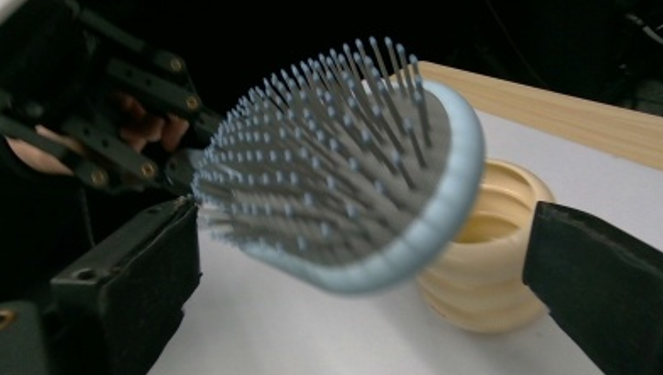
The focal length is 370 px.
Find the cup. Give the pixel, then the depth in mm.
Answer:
(481, 262), 219 mm

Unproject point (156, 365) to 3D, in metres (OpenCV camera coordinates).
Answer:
(-0.174, 0.177, 0.360)

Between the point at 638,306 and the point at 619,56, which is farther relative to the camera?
the point at 619,56

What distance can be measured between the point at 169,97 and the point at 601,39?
4.731 feet

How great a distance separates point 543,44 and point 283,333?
1.421 metres

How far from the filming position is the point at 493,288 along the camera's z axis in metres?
0.235

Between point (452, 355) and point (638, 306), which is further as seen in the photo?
point (452, 355)

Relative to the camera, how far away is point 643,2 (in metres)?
1.213

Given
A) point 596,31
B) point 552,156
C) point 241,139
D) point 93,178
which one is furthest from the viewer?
point 596,31

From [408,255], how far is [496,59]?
1.557 meters

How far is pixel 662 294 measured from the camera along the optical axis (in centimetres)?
6.2

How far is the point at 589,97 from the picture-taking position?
1.317m

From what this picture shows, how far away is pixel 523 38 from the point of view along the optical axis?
134.9 cm

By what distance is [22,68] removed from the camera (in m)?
0.160

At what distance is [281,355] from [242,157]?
243 millimetres

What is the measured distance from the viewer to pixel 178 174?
0.183 metres

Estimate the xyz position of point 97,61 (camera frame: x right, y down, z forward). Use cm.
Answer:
(-12.1, -6.5, 18.6)

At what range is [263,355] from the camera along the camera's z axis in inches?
12.98
